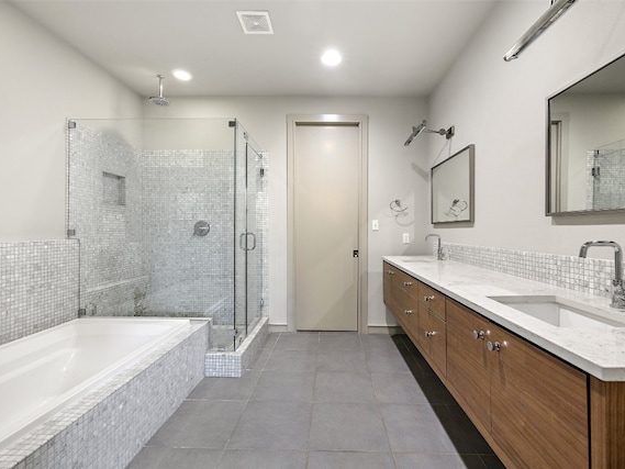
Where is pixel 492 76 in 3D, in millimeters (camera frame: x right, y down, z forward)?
(1203, -1052, 1979)

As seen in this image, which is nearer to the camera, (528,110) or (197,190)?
(528,110)

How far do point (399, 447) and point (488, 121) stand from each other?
207cm

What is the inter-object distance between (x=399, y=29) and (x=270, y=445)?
2.75 meters

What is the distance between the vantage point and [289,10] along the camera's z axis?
2.03 metres

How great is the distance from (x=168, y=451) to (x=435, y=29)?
3.07 m

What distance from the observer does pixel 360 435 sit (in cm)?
161

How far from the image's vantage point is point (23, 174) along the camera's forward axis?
2.12 m

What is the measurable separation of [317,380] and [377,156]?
89.3 inches

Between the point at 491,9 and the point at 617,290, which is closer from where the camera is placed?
the point at 617,290

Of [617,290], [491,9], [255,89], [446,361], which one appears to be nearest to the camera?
[617,290]

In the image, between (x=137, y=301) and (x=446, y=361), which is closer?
(x=446, y=361)

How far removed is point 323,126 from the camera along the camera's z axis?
3.33m

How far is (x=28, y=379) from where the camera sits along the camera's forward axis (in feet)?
6.00

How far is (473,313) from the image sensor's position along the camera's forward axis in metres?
1.15

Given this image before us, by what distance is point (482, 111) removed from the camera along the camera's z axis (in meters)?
2.11

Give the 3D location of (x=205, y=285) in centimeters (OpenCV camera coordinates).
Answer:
(-95, 46, 282)

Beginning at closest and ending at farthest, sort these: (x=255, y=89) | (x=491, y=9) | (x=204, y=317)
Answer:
(x=491, y=9), (x=204, y=317), (x=255, y=89)

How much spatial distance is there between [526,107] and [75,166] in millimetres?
3175

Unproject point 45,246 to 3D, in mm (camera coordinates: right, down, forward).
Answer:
(-1841, 85, 2216)

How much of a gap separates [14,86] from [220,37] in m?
1.34

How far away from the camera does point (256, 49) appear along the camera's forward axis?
2.49 m

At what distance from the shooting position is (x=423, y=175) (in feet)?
10.6
